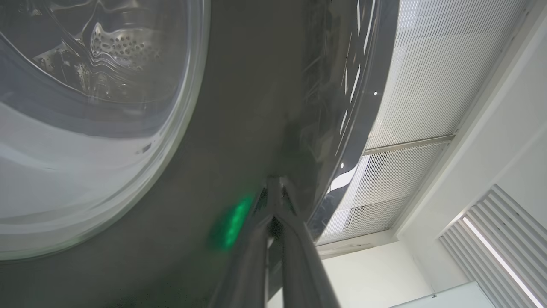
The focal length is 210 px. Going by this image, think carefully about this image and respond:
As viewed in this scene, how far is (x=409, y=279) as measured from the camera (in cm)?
202.7

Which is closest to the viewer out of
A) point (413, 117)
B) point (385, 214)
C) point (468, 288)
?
point (468, 288)

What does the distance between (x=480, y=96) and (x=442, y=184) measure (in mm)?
810

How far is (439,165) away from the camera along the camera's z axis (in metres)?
1.863

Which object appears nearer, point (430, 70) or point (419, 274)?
point (430, 70)

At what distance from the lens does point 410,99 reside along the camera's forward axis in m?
1.445

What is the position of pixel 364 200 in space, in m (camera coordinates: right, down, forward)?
(0.904, 0.505, 2.054)

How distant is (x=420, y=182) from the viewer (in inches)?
80.09

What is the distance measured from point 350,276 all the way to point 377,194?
0.905m

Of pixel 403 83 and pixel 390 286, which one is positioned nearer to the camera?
pixel 403 83

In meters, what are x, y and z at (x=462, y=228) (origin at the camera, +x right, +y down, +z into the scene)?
(1.634, 0.677, 1.724)

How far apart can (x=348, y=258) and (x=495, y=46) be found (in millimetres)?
2222

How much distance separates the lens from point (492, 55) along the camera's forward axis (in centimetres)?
133.3

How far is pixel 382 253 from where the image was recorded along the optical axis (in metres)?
2.259

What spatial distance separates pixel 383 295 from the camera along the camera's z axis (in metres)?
1.942

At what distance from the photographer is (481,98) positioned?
1.494 metres

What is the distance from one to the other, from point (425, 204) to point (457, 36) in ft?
5.025

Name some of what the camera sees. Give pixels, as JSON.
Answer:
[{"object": "ceiling light strip", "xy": [497, 252]}]
